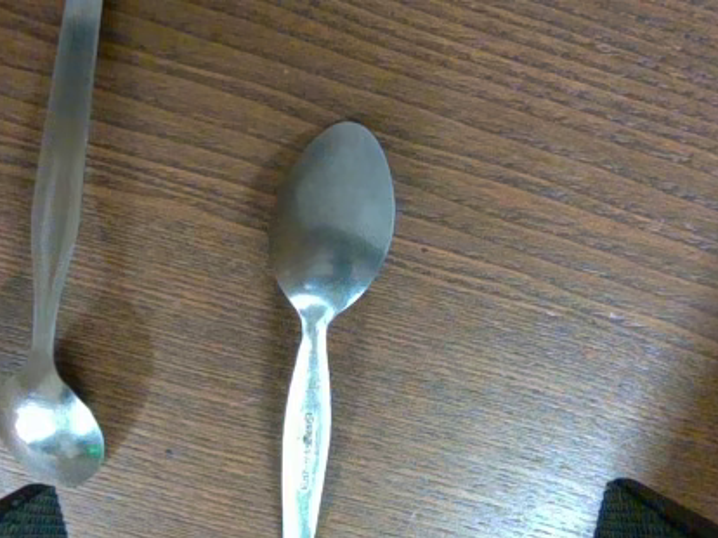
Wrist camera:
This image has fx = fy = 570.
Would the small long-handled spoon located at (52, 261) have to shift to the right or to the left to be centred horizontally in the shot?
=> right
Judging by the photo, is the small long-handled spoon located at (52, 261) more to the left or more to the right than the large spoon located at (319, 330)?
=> left
